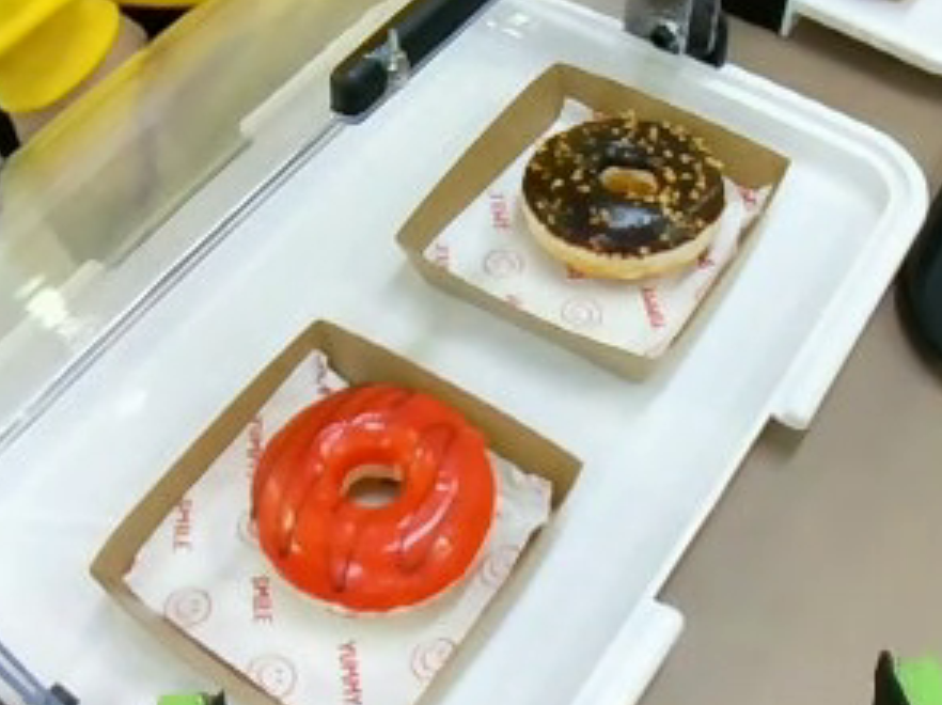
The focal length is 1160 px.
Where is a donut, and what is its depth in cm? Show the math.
Position in the image: (360, 559)
Endpoints: (254, 499), (495, 499)
Apparent span = 495 - 254 = 241 px
True span ≈ 8.9 cm
Depth = focal length * true span / apparent span = 1160 * 8.9 / 241 = 42.8 cm
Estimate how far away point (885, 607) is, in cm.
43.2
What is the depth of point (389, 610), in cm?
40.7
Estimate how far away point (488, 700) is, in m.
0.409
